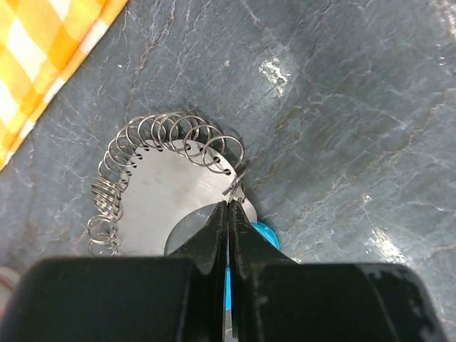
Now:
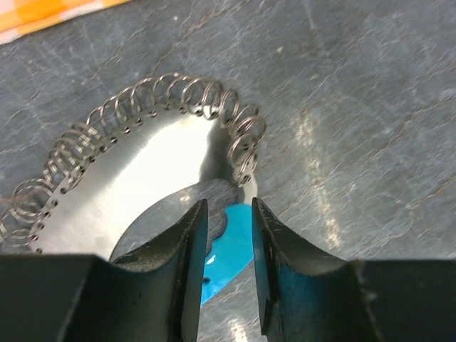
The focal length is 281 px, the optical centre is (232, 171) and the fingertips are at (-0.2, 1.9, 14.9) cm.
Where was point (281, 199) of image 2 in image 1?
[283, 216]
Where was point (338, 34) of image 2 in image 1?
[293, 16]
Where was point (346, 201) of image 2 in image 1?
[362, 214]
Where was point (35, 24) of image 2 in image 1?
[36, 112]
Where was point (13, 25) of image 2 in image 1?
[24, 120]
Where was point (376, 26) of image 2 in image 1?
out of view
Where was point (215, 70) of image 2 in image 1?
[174, 105]
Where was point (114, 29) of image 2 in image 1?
[84, 93]
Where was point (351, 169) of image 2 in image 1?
[360, 180]
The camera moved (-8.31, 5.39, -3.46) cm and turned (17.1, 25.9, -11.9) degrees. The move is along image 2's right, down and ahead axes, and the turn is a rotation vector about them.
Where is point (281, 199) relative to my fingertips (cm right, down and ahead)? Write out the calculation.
Match in image 1: (283, 216)
Lens distortion: small
Without the rotation = (283, 216) rotated by (-17.1, -25.9, 11.9) degrees = (130, 310)
Disparity in x = 130 - 281 = -151 px
Pixels from centre = 130 - 232 = -102 px
Depth = (focal length * move right - pixels from centre * move ahead) / disparity = (281 * (-8.31) - (-102) * (-3.46)) / (-151) = (-2335.11 - 352.92) / (-151) = -2688.03 / (-151) = 17.8 cm
Right of the camera = (x - centre x) * depth / focal length = (281 - 232) * 17.8 / 281 = 3.1 cm
Down from the camera = (y - centre y) * depth / focal length = (199 - 171) * 17.8 / 281 = 1.8 cm
Offset = (right, down, depth) - fingertips = (3.1, 1.8, 17.8) - (-0.2, 1.9, 14.9) = (3.3, -0.1, 2.9) cm
Between the fingers? no
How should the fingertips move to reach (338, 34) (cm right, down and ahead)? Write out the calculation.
Match in image 1: (293, 16)
Lens distortion: small
Without the rotation = (293, 16) rotated by (-17.1, -25.9, 11.9) degrees = (183, 115)
Disparity in x = 183 - 338 = -155 px
Pixels from centre = 183 - 232 = -49 px
Depth = (focal length * move right - pixels from centre * move ahead) / disparity = (281 * (-8.31) - (-49) * (-3.46)) / (-155) = (-2335.11 - 169.54) / (-155) = -2504.65 / (-155) = 16.2 cm
Right of the camera = (x - centre x) * depth / focal length = (338 - 232) * 16.2 / 281 = 6.1 cm
Down from the camera = (y - centre y) * depth / focal length = (34 - 171) * 16.2 / 281 = -7.9 cm
Offset = (right, down, depth) - fingertips = (6.1, -7.9, 16.2) - (-0.2, 1.9, 14.9) = (6.3, -9.8, 1.3) cm
Between the fingers? no
